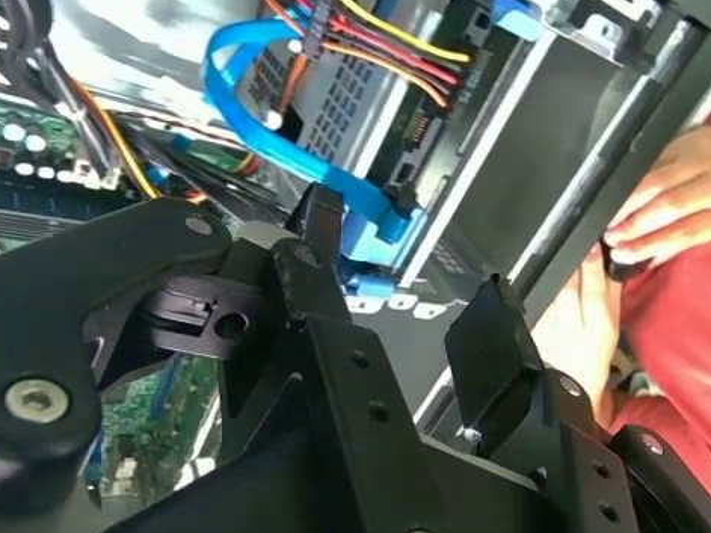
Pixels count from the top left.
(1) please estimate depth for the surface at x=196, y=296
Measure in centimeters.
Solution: Around 10.9 cm.
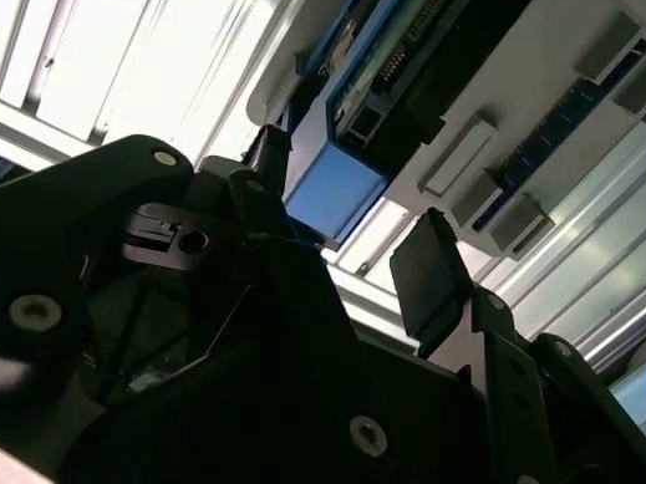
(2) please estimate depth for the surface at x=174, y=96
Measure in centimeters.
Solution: Around 28.7 cm.
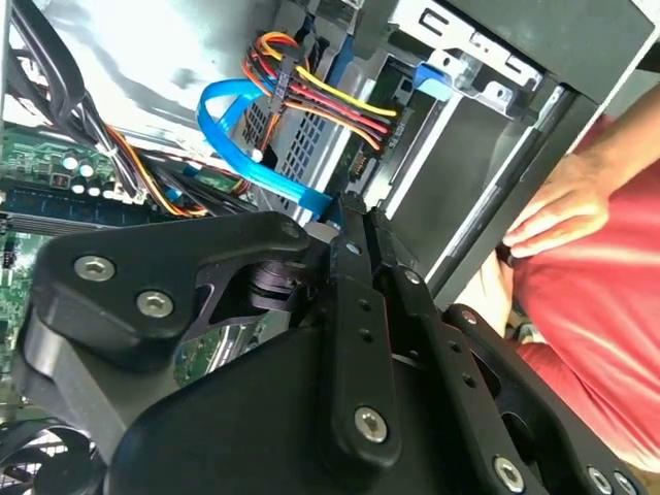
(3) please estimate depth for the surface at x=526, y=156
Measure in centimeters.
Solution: Around 19.7 cm.
